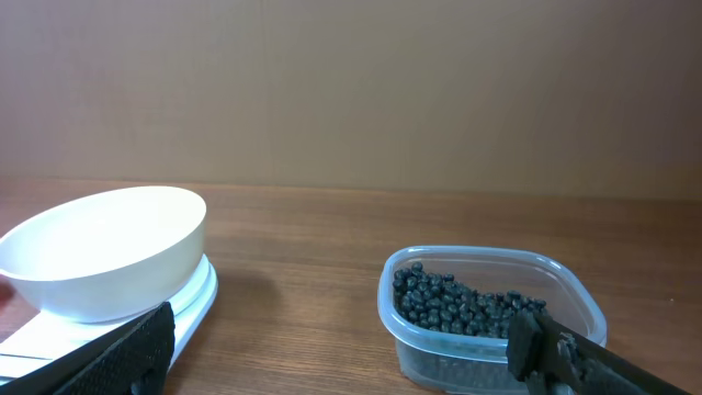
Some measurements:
Using the white scale near (49, 336) as the anchor, which vertical direction in the image is the white bowl near (101, 257)? Answer up or down.

up

What horizontal direction in the frame should the white bowl near (101, 257) be shifted so that it lines up with the gripper?

right

Is the white scale near (49, 336) over to the right of my hand? Yes or no?

No

